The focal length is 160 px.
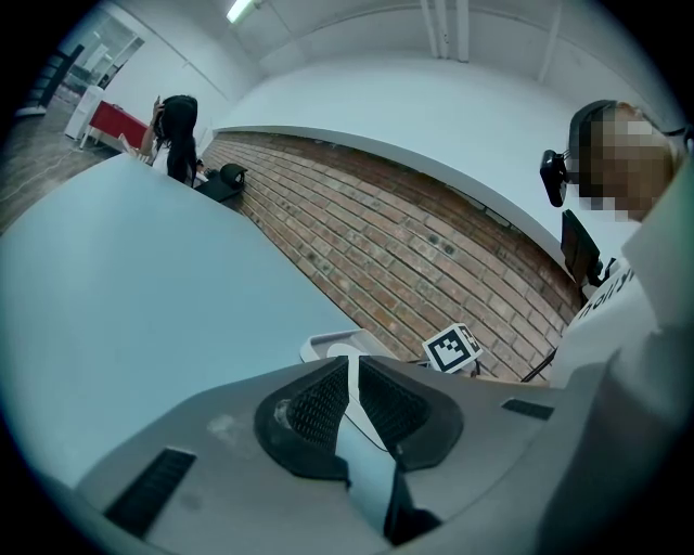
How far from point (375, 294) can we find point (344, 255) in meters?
0.215

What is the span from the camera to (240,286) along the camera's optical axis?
30.5 cm

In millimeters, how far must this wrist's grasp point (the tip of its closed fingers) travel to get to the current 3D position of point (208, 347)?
179

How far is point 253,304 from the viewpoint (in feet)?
0.957

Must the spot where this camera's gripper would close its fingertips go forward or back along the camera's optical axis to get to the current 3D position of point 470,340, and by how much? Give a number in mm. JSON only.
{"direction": "forward", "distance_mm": 111}

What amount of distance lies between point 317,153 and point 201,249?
946 millimetres

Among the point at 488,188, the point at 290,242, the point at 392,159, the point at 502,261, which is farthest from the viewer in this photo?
the point at 290,242

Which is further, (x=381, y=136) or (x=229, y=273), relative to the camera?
(x=381, y=136)

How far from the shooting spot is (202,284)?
0.218 metres

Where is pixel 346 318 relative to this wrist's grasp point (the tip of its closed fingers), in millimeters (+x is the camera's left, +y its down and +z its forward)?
(20, 101, 503)

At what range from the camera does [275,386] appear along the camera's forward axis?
0.063m

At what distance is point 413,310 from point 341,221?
1.625ft

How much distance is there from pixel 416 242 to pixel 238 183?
4.271 ft

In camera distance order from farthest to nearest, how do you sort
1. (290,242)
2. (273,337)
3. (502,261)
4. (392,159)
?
(290,242) > (392,159) > (502,261) > (273,337)

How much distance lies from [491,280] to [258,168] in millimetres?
1651

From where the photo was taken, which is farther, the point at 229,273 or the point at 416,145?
the point at 416,145

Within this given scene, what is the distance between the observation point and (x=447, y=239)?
1.868 ft

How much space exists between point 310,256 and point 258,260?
11.26 inches

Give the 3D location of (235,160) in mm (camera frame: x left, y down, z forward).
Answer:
(1198, -1234, 1300)

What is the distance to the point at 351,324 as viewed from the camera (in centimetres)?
58.8

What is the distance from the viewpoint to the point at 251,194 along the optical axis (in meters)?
1.028

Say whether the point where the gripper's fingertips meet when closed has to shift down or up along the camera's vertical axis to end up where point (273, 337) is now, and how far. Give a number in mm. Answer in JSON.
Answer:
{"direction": "down", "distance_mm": 49}

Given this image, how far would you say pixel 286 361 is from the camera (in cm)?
22.8

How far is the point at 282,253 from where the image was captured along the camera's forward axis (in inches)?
31.85

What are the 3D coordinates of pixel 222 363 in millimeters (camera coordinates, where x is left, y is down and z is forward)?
(145, 99, 147)

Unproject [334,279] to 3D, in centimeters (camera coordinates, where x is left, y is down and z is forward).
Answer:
(6.4, 0.6, 69.2)

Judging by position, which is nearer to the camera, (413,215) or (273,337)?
(273,337)
